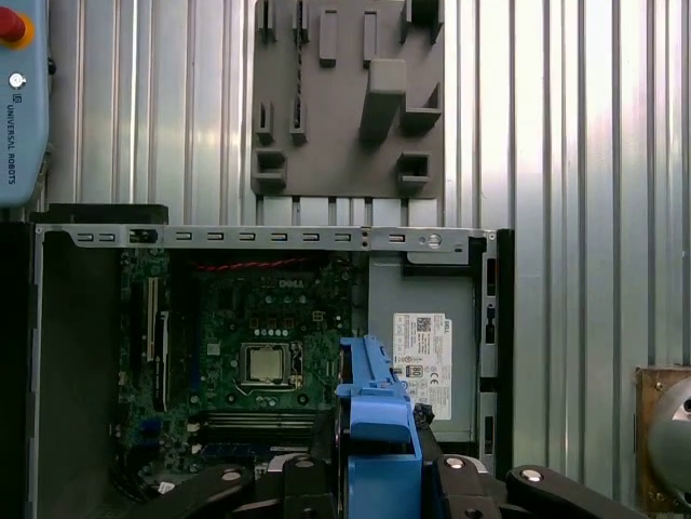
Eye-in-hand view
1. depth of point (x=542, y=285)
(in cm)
Around 47.0 centimetres.
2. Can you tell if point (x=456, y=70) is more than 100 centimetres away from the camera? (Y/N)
N
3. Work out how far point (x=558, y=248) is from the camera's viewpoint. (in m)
The camera is 0.471 metres from point (x=558, y=248).
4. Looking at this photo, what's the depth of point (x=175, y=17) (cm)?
46.8 centimetres from the camera.
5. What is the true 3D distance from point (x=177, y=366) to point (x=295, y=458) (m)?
Just about 0.317 metres.
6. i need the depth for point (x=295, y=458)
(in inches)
4.5 inches from the camera.
